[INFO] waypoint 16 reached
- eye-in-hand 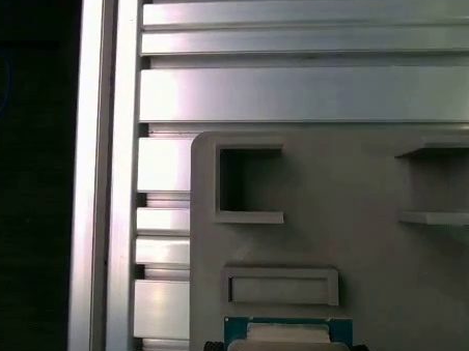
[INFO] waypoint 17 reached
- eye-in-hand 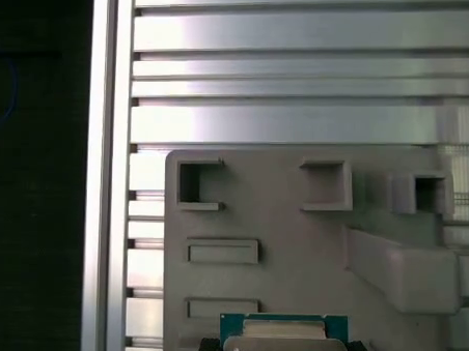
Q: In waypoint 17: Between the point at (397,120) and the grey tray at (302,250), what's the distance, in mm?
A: 129
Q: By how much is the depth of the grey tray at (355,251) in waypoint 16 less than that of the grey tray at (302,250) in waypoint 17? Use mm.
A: 110
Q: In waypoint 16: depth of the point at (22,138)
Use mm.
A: 1030
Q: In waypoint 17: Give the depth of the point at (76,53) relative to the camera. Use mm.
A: 1155
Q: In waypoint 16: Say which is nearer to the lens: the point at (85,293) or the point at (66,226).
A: point at (85,293)
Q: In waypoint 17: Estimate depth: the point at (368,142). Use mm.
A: 332
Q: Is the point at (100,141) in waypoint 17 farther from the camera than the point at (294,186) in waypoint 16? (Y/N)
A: Y
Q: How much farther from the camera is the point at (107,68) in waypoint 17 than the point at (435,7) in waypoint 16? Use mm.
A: 118
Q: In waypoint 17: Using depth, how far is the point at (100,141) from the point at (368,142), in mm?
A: 219
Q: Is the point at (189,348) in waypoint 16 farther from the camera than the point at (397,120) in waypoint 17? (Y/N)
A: N
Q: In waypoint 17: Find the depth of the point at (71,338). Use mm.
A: 1115
